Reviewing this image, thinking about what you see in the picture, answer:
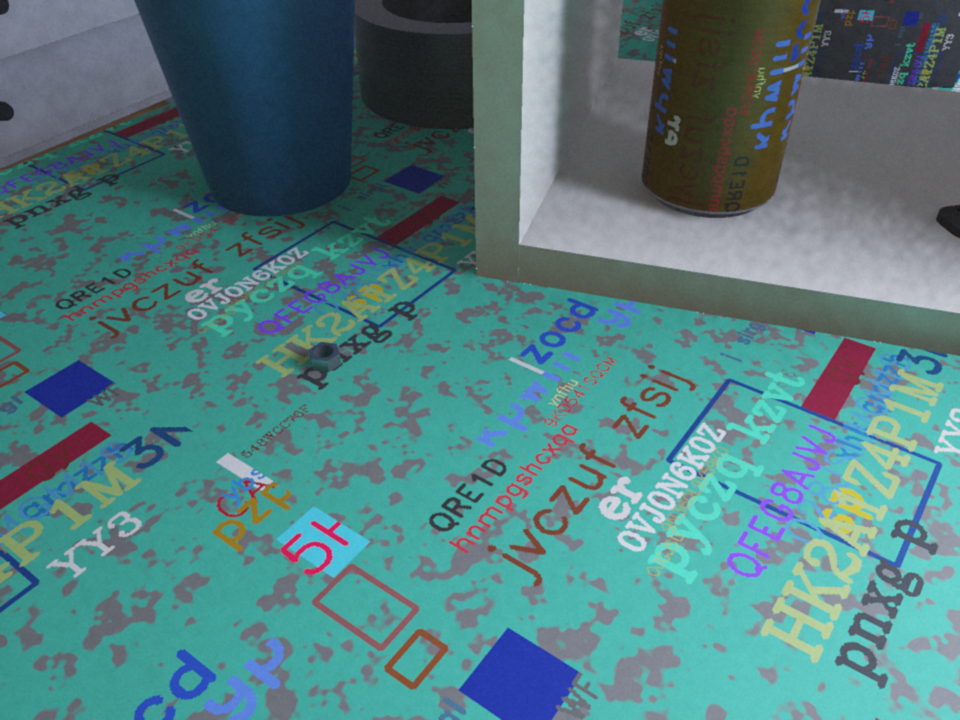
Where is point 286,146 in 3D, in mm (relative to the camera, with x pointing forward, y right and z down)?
(342, -79, -87)

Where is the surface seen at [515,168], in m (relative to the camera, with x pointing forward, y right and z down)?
(0.293, 0.012, -0.067)

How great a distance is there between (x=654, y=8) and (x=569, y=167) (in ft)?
0.93

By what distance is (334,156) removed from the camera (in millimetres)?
361

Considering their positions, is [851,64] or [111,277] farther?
[851,64]

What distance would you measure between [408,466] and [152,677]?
0.286ft

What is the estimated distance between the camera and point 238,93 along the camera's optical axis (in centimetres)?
32.2

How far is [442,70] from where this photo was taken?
41.2cm

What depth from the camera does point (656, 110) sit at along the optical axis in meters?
0.32

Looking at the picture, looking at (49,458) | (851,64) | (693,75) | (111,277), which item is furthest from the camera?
(851,64)

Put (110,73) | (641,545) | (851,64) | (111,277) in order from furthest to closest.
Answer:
(110,73) → (851,64) → (111,277) → (641,545)

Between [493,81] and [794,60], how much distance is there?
4.13 inches

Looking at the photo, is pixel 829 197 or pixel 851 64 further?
pixel 851 64

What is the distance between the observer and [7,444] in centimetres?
25.8

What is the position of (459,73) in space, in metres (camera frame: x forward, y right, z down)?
(0.413, -0.010, -0.141)

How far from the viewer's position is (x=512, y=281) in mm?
323

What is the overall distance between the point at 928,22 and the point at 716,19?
241 millimetres

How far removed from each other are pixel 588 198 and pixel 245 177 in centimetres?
14.2

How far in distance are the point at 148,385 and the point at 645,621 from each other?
0.18m

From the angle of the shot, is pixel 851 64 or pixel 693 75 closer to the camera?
pixel 693 75

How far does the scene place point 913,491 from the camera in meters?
0.24

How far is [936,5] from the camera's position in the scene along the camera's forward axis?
439 millimetres

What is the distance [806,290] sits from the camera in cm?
28.8
